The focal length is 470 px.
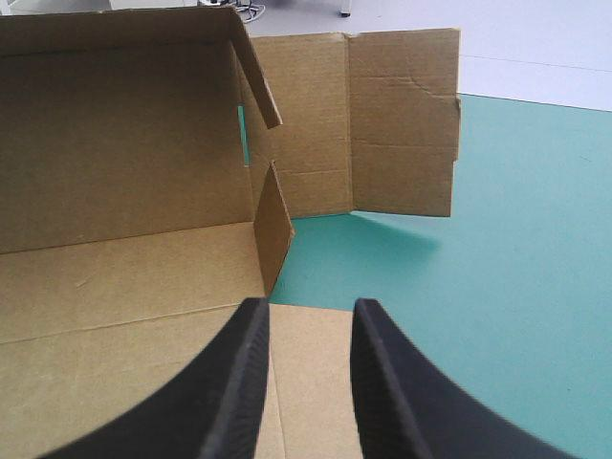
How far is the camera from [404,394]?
7.7 cm

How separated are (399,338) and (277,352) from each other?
0.306m

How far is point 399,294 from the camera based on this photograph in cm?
43.2

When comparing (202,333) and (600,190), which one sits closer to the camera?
(202,333)

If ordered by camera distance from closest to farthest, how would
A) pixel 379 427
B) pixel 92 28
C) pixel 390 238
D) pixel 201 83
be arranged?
pixel 379 427 < pixel 92 28 < pixel 201 83 < pixel 390 238

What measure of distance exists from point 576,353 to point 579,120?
0.347 meters

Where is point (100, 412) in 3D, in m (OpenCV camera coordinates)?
(-0.150, 0.151, 0.351)

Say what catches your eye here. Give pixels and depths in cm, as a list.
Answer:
- flat board (125,288): 42.5 cm

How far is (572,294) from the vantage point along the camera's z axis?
1.422 ft

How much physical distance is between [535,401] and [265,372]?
0.333m

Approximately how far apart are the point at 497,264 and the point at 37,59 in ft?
1.443

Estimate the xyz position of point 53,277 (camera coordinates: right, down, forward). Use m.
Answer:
(-0.230, 0.064, 0.435)

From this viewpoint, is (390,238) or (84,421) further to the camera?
(390,238)

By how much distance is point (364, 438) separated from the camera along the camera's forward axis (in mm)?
103

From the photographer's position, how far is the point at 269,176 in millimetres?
429

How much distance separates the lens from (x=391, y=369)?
8.5cm

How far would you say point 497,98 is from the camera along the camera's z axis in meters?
0.654

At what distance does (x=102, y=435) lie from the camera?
0.209 feet
